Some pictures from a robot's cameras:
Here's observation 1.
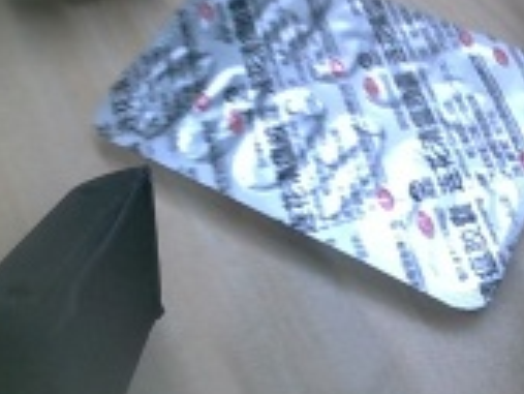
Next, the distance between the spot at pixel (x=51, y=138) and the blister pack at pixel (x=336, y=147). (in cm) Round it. 6 centimeters
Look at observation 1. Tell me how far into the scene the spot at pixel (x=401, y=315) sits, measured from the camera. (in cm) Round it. 12 centimeters
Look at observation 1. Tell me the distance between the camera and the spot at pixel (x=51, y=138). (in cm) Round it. 15 centimeters
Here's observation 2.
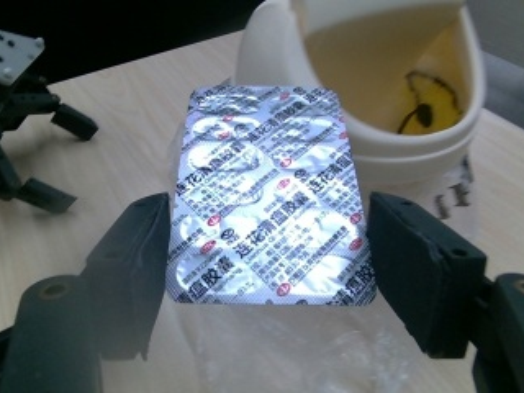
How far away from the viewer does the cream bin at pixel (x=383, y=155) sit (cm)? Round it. 16 centimeters
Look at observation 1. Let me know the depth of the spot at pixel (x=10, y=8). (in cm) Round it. 17 centimeters
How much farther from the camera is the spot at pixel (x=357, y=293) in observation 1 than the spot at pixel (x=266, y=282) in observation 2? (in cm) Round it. 4 centimeters
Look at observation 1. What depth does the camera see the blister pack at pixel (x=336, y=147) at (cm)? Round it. 14 centimeters
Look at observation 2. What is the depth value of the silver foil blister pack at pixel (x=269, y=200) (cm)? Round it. 10 centimeters
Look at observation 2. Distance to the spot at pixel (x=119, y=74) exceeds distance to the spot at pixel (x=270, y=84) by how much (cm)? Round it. 28 centimeters
